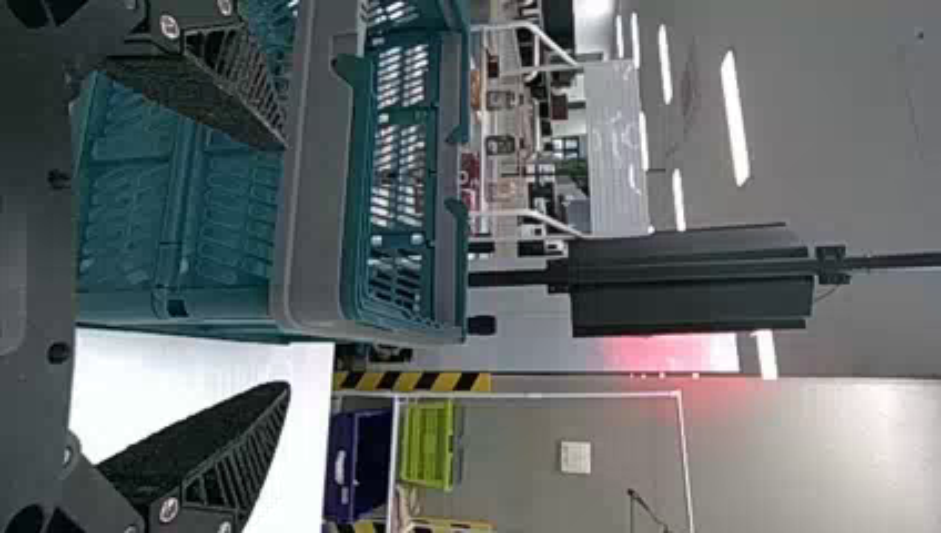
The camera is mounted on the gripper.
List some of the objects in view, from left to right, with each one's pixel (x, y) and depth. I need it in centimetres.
teal plastic basket: [178, 234], 32.5 cm
dark blue plastic bin: [358, 458], 187.7 cm
lime green plastic crate: [427, 458], 186.7 cm
white wall switch: [575, 456], 205.7 cm

